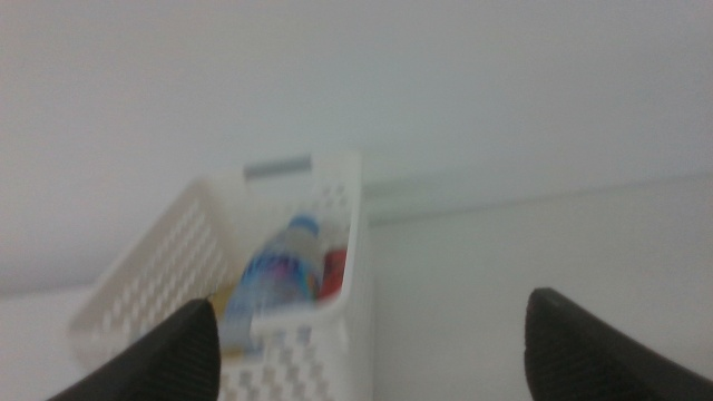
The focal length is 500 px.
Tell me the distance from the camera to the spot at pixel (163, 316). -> 42.1 cm or so.
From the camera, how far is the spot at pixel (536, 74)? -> Somewhere near 56.0 cm.
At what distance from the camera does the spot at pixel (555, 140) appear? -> It's 59.7 cm away.
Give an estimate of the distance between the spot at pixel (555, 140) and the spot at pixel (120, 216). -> approx 55.6 cm
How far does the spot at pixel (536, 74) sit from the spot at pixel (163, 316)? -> That's roughly 45.2 cm.
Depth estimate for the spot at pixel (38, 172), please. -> Depth: 63.4 cm.
